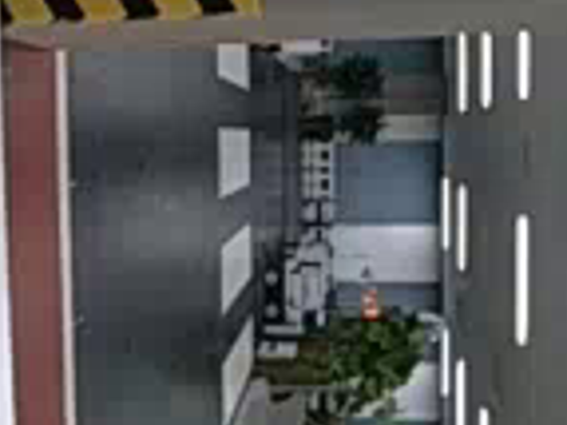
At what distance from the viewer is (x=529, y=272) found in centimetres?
843.0

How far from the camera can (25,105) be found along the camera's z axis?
2.72 meters

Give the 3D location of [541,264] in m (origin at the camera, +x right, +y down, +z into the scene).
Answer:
(2.271, 0.455, 7.998)

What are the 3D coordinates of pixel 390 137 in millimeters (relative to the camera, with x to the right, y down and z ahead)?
(1303, -953, 10993)

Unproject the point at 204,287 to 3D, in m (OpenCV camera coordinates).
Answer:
(-0.562, 0.516, 5.919)

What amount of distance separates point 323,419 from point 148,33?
26.841 ft

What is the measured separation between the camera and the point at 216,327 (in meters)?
6.40

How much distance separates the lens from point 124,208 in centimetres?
393.1

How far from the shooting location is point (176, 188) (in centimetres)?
504.9

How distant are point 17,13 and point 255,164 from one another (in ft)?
21.89

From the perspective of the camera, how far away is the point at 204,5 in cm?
205.5

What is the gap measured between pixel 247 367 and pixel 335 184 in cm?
350.6

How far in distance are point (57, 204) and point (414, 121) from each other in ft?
27.36

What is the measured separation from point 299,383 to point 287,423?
81.7 centimetres

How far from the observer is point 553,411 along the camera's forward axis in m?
7.51

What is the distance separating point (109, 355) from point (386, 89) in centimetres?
776.2

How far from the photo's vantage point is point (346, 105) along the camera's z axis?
10.98 meters

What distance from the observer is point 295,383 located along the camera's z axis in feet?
28.72
